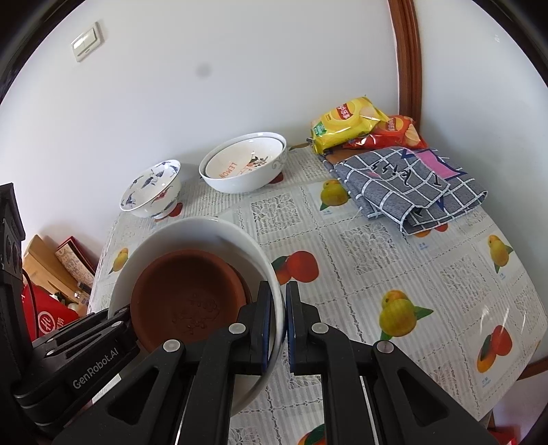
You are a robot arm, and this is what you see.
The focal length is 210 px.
Let me know the depth of point (269, 116). No need to be exact.
About 483mm from the camera.
Check whether the distance from the camera to point (213, 316) exceeds 200mm.
No.
Need depth of point (210, 111) from the camera. No need to be exact.
437mm from the camera.
